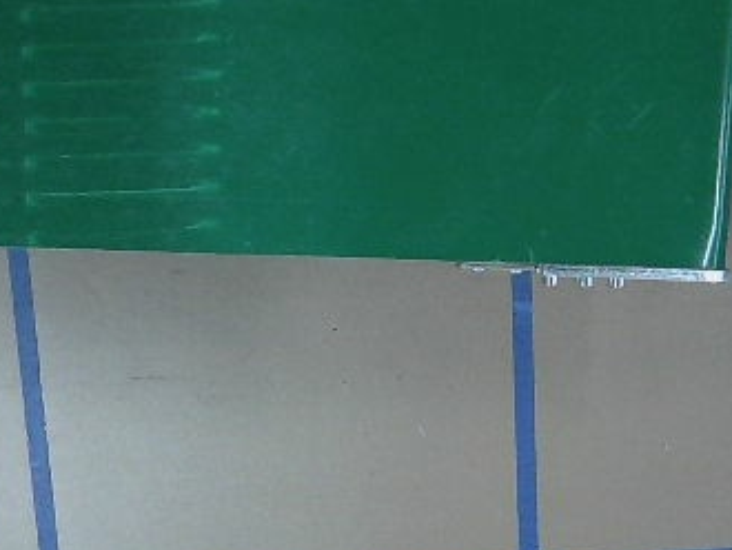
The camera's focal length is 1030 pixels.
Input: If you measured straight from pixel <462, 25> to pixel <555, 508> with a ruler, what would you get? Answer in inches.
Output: Straight line: 9.8 in.
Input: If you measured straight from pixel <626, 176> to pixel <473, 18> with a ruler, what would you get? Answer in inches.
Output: Straight line: 3.6 in.
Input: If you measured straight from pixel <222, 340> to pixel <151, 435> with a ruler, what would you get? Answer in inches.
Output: Straight line: 2.4 in.
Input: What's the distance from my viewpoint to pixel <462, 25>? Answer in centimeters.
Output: Roughly 42.3 cm.
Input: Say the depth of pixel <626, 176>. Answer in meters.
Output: Approximately 0.429 m.
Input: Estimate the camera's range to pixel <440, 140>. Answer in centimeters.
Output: 42.8 cm from the camera.
